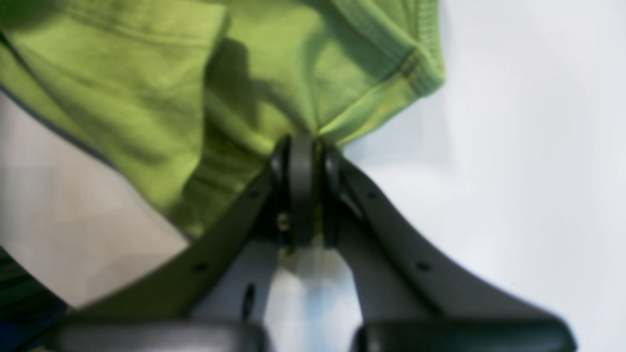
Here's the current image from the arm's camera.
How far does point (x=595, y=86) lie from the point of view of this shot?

It's roughly 12.2 cm from the lens.

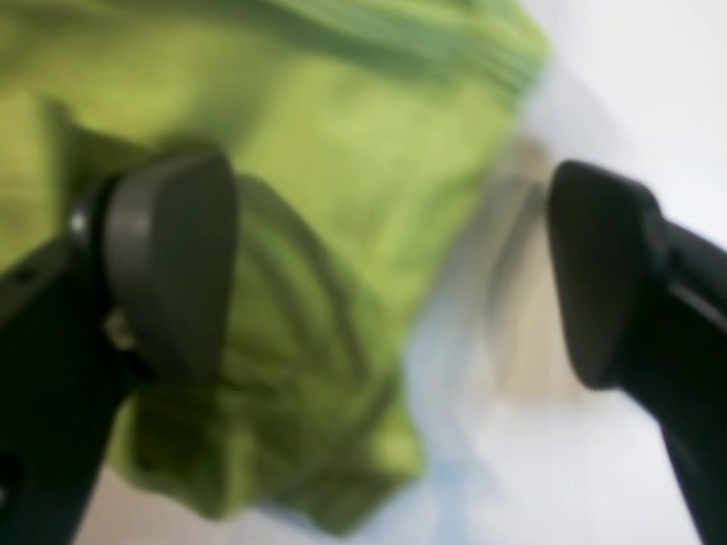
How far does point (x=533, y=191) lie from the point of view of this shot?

It's roughly 12.3 cm from the lens.

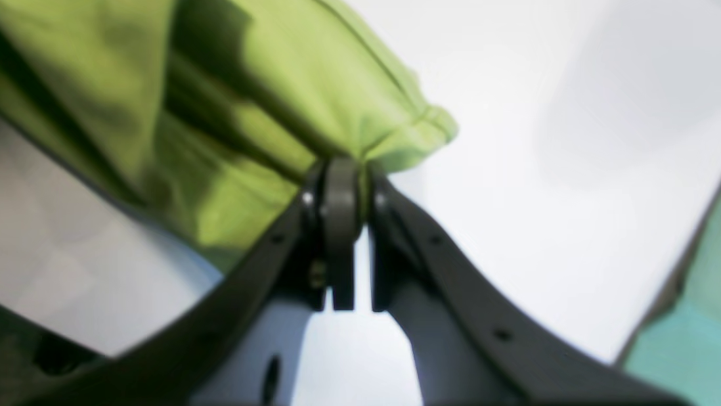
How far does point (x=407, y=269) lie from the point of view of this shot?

It's roughly 8.5 cm from the lens.

